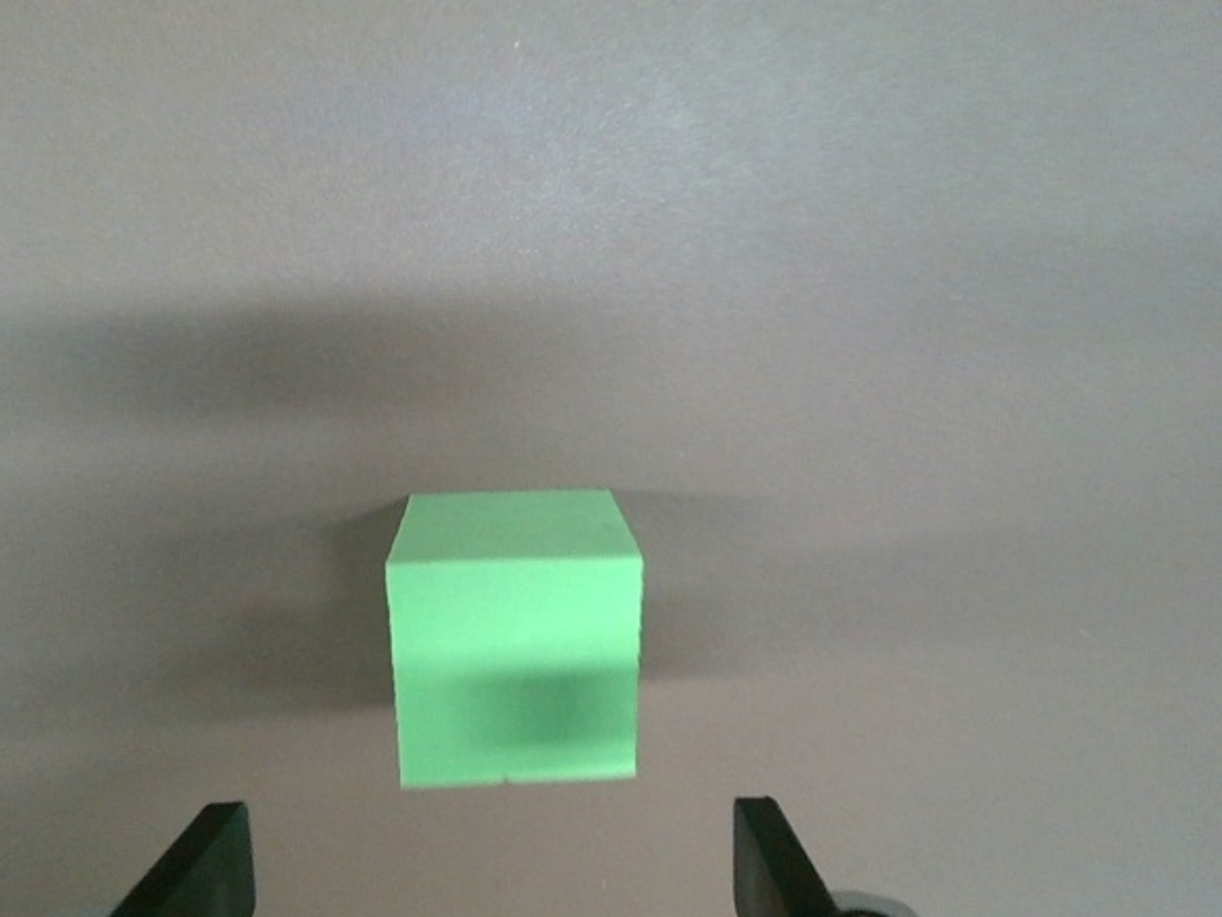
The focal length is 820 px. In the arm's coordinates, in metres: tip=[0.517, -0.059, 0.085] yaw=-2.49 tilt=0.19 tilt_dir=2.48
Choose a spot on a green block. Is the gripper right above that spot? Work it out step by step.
Green block: at (513, 638)
Going straight down, the gripper lands at: (495, 732)
Offset right in the picture ≈ 0.005 m
Offset up in the picture ≈ 0.023 m
Picture right, in the arm's axes = (cos(yaw), sin(yaw)) = (cos(-2.49), sin(-2.49)) = (-0.795, -0.606)
Picture up, in the arm's axes = (-sin(yaw), cos(yaw)) = (0.606, -0.795)
Move = offset right · picture right + offset up · picture up = 0.005 · (-0.795, -0.606) + 0.023 · (0.606, -0.795) = (0.010, -0.021) m
New position = tip + move = (0.517, -0.059) + (0.010, -0.021) = (0.527, -0.080) m
Distance to move = √(0.010² + (-0.021)²) = 0.023 m
Lined up (within 0.02 m)? 0.023 ≥ 0.02, so no
